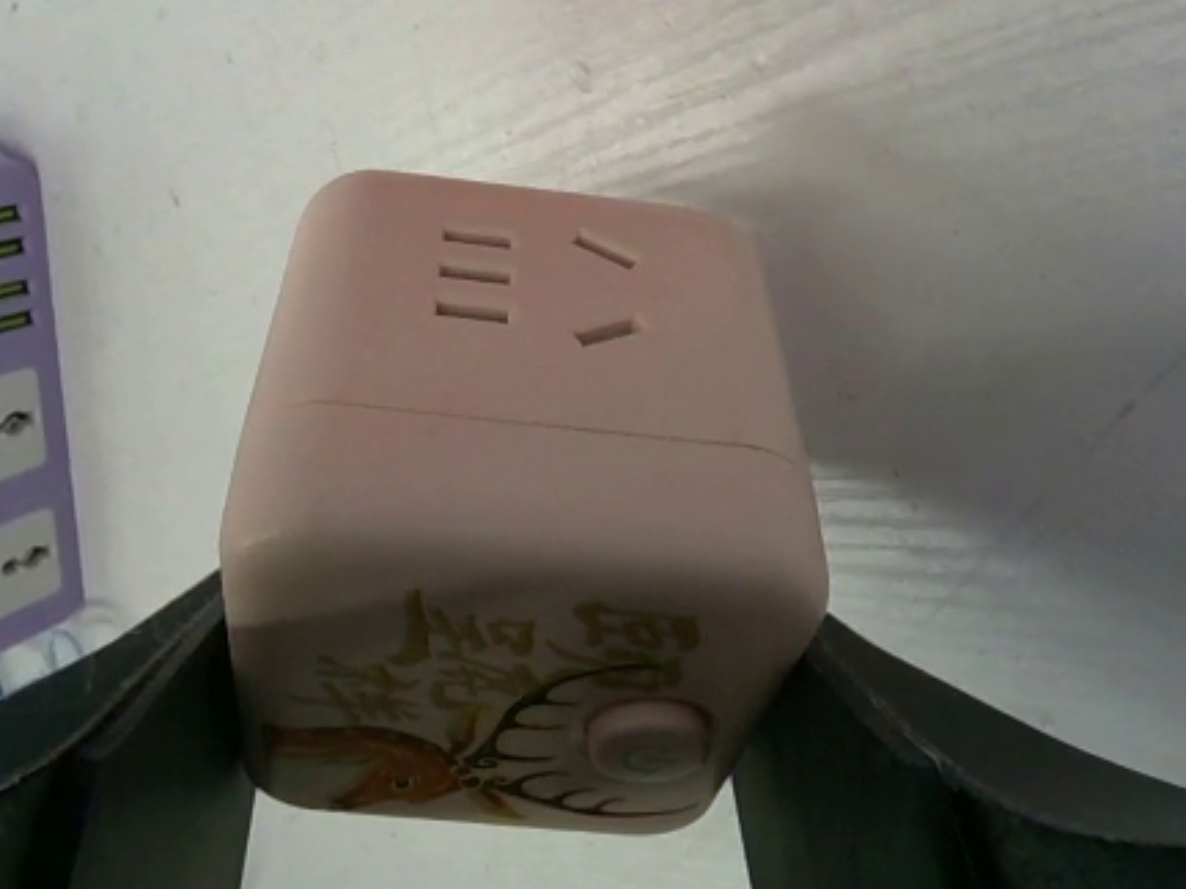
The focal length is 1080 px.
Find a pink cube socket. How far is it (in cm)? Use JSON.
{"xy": [528, 492], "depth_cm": 10.1}
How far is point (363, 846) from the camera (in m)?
0.294
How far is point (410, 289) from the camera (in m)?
0.119
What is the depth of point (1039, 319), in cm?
13.6
